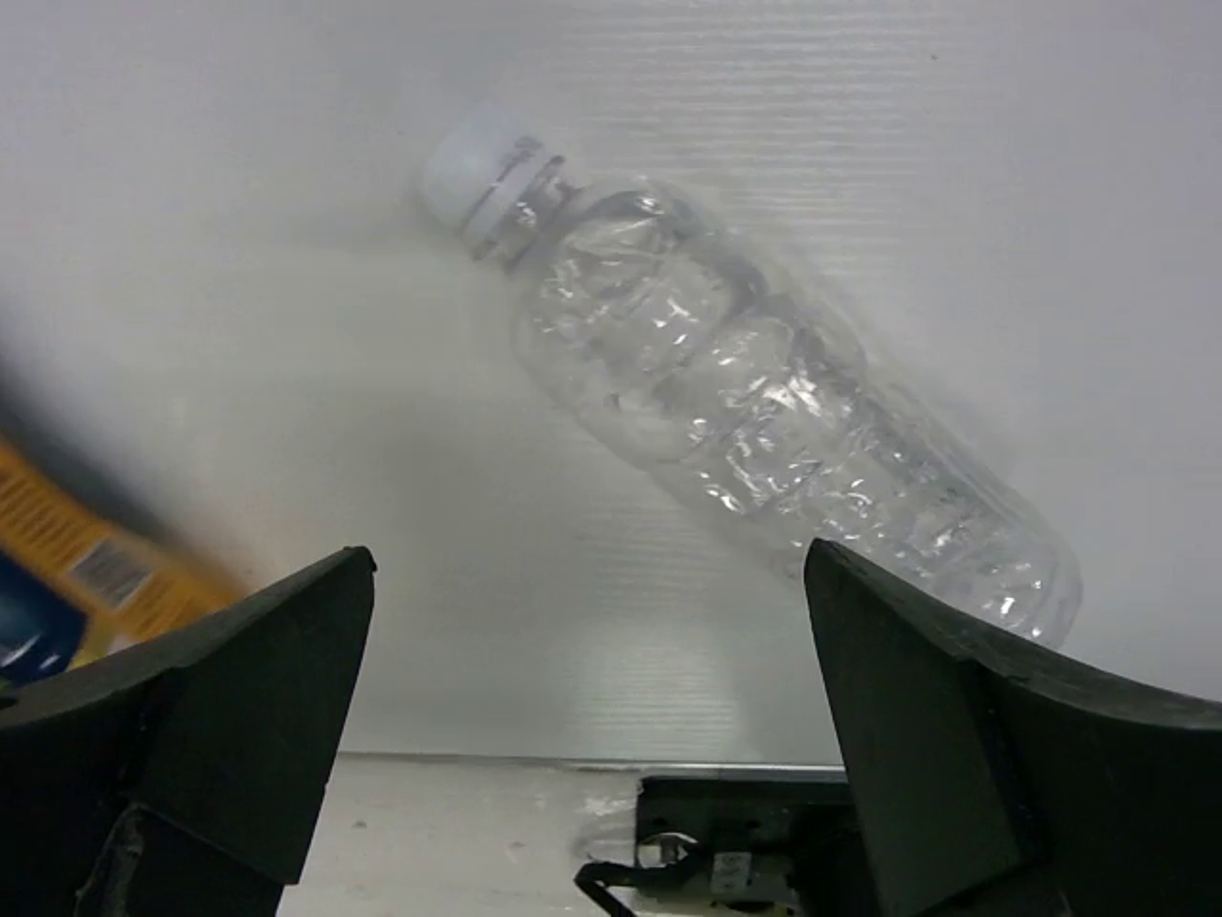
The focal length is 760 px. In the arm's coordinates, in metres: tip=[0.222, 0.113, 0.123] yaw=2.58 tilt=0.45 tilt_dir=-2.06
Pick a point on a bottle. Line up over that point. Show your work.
Bottle: at (715, 373)
Where the gripper would land: (610, 390)
Offset right in the image ≈ 0.033 m
Offset up in the image ≈ 0.006 m
Image right, in the arm's axes = (cos(yaw), sin(yaw)) = (cos(2.58), sin(2.58)) = (-0.846, 0.533)
Image up, in the arm's axes = (-sin(yaw), cos(yaw)) = (-0.533, -0.846)
Move = offset right * image right + offset up * image up = 0.033 * (-0.846, 0.533) + 0.006 * (-0.533, -0.846) = (-0.031, 0.013) m
Goal = tip + move = (0.222, 0.113) + (-0.031, 0.013) = (0.191, 0.126) m
Length of the move = sqrt((-0.031)^2 + 0.013^2) = 0.034 m
Lined up before moving (within 0.02 m)? 0.034 >= 0.02, so no
